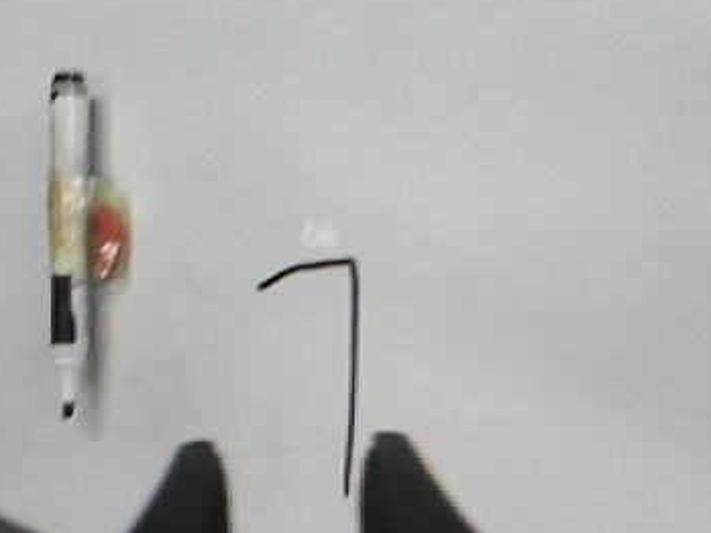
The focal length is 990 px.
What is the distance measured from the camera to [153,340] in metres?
0.410

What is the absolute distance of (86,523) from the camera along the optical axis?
1.414 ft

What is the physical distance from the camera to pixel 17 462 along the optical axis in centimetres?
45.1

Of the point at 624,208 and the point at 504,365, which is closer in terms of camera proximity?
the point at 624,208

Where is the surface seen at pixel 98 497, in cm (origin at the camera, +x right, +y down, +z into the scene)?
(-11.1, 10.0, 42.7)

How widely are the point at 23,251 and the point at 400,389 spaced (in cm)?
19.6

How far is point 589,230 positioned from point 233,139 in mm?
144

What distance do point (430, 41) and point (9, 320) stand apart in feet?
0.776

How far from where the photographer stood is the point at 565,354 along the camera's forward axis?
326 millimetres

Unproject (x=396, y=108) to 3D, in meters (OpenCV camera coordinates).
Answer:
(0.014, -0.056, 0.352)

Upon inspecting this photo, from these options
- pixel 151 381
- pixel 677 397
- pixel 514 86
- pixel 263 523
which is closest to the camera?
pixel 677 397

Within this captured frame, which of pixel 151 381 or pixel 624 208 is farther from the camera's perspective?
pixel 151 381

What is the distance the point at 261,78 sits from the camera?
379mm

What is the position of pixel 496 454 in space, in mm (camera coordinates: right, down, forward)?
(47, 63, 339)

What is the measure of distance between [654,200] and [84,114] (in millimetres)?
229

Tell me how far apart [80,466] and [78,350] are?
0.061 m

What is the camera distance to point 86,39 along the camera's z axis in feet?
1.388

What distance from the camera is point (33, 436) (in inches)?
17.54

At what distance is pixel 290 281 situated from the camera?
0.376 m

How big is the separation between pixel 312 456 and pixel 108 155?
0.509ft

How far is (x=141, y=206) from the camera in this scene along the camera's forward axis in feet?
1.349

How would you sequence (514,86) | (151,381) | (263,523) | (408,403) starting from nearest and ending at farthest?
1. (514,86)
2. (408,403)
3. (263,523)
4. (151,381)
